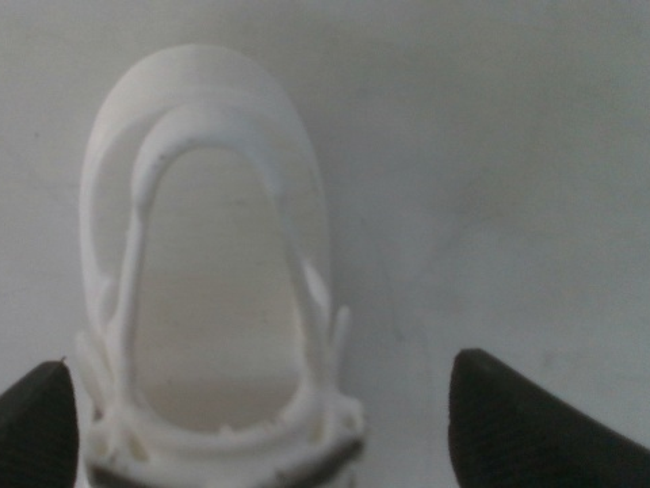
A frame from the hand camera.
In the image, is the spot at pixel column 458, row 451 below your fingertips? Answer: Yes.
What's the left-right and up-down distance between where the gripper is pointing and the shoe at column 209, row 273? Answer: Left 0.012m, up 0.018m.
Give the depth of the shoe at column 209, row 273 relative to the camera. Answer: 0.128m.
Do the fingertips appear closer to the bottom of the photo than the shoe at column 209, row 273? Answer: Yes.
